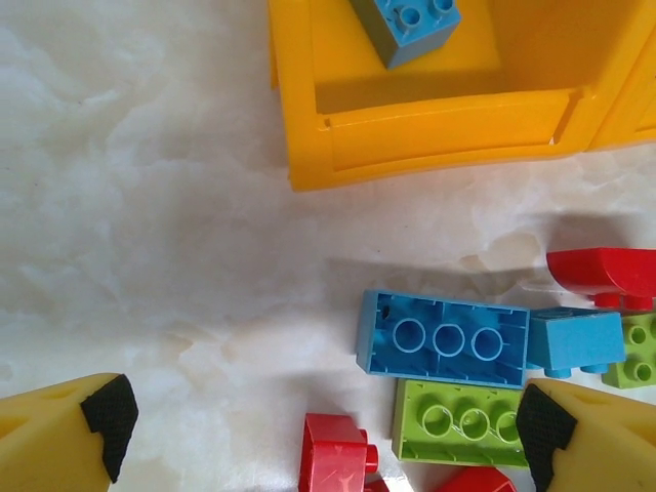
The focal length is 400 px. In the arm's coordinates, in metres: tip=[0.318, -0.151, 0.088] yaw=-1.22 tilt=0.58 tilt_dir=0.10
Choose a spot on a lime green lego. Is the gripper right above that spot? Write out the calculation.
Lime green lego: pixel (637, 373)
Going straight down, the gripper lands at: (294, 350)
Gap right in the picture ≈ 0.154 m
Gap up in the picture ≈ -0.012 m
Picture right, in the arm's axes = (cos(yaw), sin(yaw)) = (cos(-1.22), sin(-1.22)) = (0.344, -0.939)
Picture up, in the arm's axes = (-sin(yaw), cos(yaw)) = (0.939, 0.344)
Move = gap right × picture right + gap up × picture up = 0.154 × (0.344, -0.939) + (-0.012) × (0.939, 0.344) = (0.042, -0.149) m
Goal = tip + move = (0.318, -0.151) + (0.042, -0.149) = (0.360, -0.300) m
Distance to move = √(0.042² + (-0.149)²) = 0.155 m
Lined up (within 0.02 m)? 0.155 ≥ 0.02, so no
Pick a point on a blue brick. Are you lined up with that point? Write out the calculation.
Blue brick: pixel (413, 337)
Going straight down, the gripper lands at: (294, 350)
Gap right in the picture ≈ 0.045 m
Gap up in the picture ≈ 0.007 m
Picture right, in the arm's axes = (cos(yaw), sin(yaw)) = (cos(-1.22), sin(-1.22)) = (0.344, -0.939)
Picture up, in the arm's axes = (-sin(yaw), cos(yaw)) = (0.939, 0.344)
Move = gap right × picture right + gap up × picture up = 0.045 × (0.344, -0.939) + 0.007 × (0.939, 0.344) = (0.022, -0.040) m
Goal = tip + move = (0.318, -0.151) + (0.022, -0.040) = (0.340, -0.191) m
Distance to move = √(0.022² + (-0.040)²) = 0.046 m
Lined up (within 0.02 m)? 0.046 ≥ 0.02, so no
